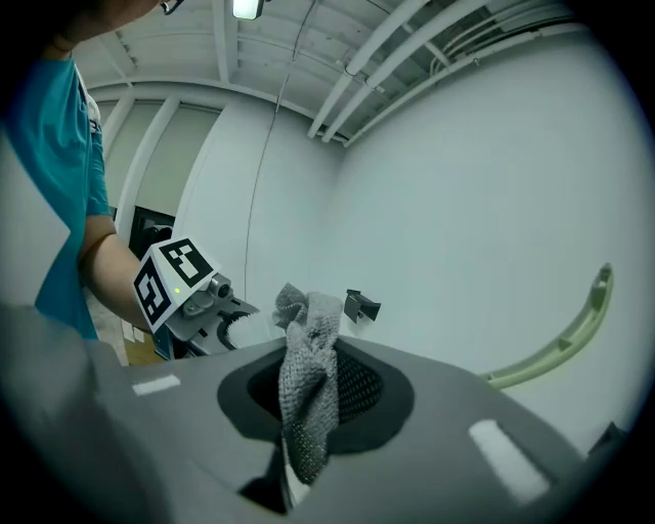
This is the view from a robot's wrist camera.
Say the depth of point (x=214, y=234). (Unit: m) approx. 1.36 m
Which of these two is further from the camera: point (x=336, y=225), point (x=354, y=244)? point (x=336, y=225)
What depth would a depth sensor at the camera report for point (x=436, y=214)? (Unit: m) approx. 0.55 m
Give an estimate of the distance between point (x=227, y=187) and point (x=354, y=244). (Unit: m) approx. 1.38 m
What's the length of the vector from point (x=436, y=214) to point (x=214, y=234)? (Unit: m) approx. 1.78 m
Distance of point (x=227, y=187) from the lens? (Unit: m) approx. 1.34 m
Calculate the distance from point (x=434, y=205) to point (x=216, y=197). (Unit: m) approx. 1.79 m
